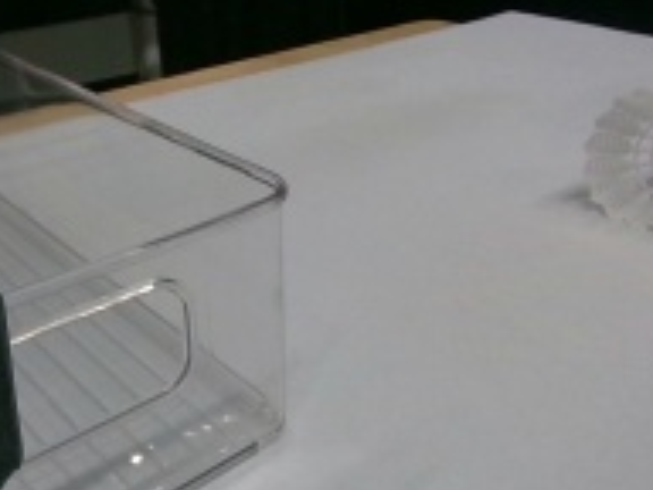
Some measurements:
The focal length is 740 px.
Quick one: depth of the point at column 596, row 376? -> About 0.244 metres.
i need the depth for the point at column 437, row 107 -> 0.482 metres.
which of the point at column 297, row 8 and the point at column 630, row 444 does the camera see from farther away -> That would be the point at column 297, row 8.
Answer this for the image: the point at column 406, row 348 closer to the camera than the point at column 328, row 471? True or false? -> false
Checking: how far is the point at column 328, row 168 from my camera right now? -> 0.392 metres.
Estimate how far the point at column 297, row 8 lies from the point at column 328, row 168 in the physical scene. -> Around 1.418 metres, point to point.
